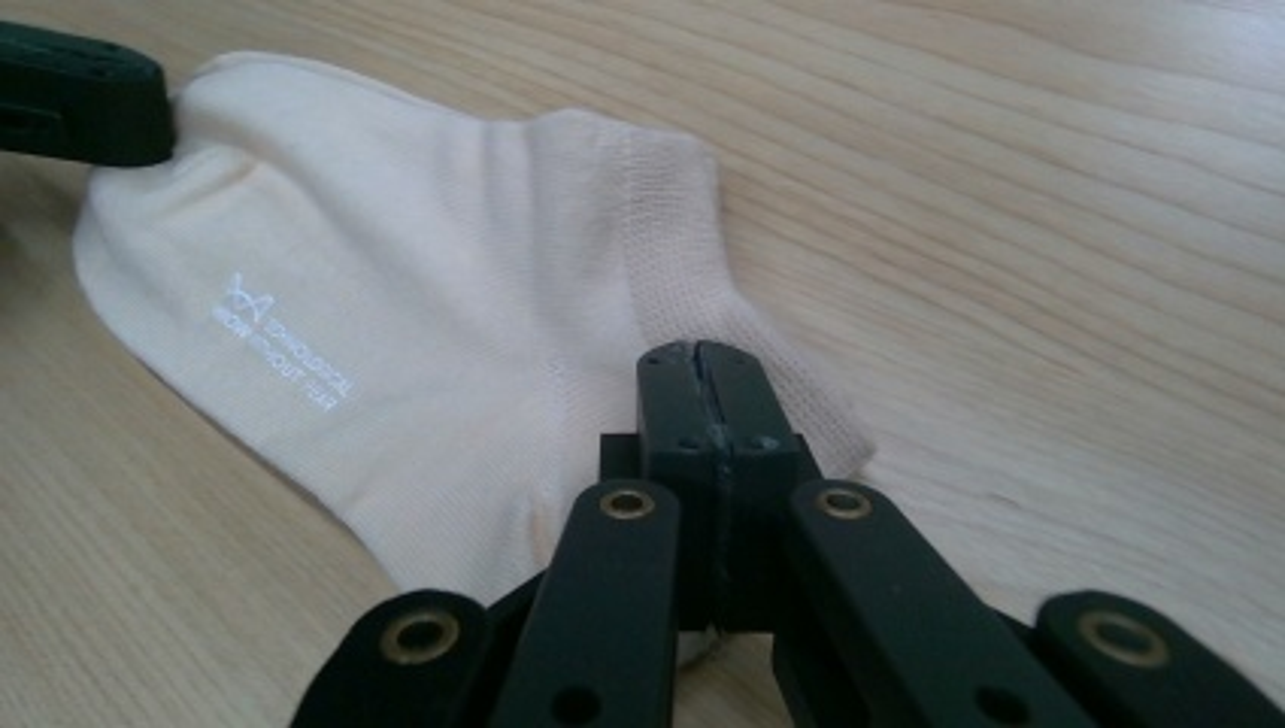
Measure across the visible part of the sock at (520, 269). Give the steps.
True span ≈ 8.6 cm
Opposite edges: (320, 500), (642, 129)
Apparent span = √((642 - 320)² + (500 - 129)²) = 491 px
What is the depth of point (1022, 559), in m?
0.10
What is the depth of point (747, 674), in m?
0.09
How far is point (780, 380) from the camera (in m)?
0.10
